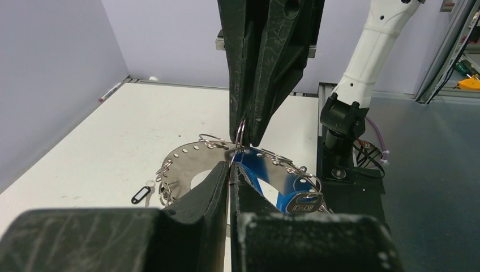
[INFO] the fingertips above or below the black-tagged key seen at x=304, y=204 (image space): above
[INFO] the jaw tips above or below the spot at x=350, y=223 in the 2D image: above
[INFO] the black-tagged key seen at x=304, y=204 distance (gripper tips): 5.6 centimetres
